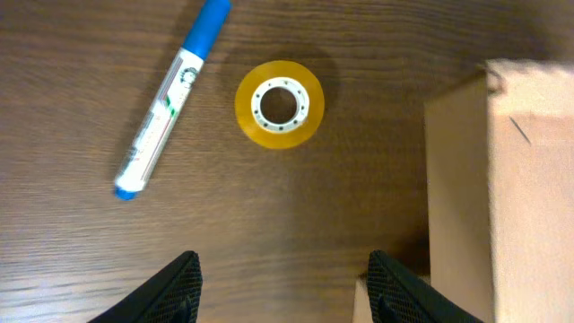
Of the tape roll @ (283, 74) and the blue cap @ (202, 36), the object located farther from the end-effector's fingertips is the blue cap.
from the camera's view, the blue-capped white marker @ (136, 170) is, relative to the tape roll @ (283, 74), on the left.
